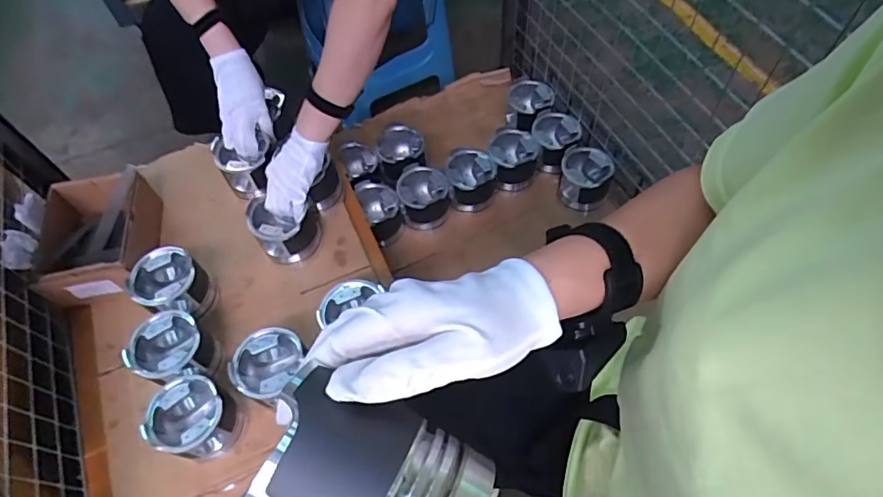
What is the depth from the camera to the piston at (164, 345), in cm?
76.8
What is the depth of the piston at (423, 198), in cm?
103.5
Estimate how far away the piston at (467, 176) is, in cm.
101.7
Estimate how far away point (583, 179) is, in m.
0.971
